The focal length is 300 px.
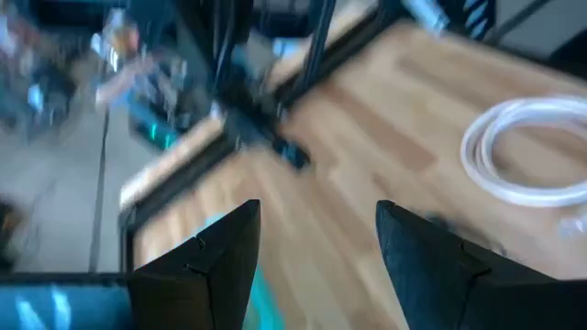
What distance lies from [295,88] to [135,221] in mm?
450

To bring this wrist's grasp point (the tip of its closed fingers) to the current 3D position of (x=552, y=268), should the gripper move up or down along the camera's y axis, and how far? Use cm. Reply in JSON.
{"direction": "down", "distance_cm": 7.8}

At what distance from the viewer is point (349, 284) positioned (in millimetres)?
368

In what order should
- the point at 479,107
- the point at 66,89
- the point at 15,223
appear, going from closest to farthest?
the point at 479,107, the point at 15,223, the point at 66,89

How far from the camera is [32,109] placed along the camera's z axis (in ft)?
12.95

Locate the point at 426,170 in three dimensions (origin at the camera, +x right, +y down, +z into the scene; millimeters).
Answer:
(178, 3, 405)

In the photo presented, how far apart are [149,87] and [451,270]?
1.98 meters

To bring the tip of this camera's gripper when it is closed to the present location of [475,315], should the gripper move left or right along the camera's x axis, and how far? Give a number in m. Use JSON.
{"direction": "right", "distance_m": 0.025}

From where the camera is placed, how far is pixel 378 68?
57.4 centimetres

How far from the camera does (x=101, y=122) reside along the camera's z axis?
389.9 cm

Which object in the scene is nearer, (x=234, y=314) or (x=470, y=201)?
(x=234, y=314)

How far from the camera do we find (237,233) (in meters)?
0.08

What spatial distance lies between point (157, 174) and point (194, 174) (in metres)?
0.16

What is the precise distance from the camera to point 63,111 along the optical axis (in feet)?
13.74

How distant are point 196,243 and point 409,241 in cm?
5.6

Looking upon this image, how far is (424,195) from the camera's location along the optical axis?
15.21 inches

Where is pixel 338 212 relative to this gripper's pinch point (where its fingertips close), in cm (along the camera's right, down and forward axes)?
(5.3, 4.6, 32.5)

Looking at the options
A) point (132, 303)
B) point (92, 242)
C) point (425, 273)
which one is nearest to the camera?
point (132, 303)

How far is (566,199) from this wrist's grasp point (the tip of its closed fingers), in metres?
0.32

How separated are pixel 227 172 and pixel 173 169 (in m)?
0.17

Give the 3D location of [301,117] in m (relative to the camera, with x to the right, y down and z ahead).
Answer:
(0.011, -0.101, 0.602)

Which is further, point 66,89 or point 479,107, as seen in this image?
point 66,89

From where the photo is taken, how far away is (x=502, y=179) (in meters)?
0.35

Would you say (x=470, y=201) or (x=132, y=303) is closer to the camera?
(x=132, y=303)

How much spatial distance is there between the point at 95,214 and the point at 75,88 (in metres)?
2.55

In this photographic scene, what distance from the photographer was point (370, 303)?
345 millimetres

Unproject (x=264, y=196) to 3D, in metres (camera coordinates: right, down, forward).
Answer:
(-0.055, 0.051, 0.525)
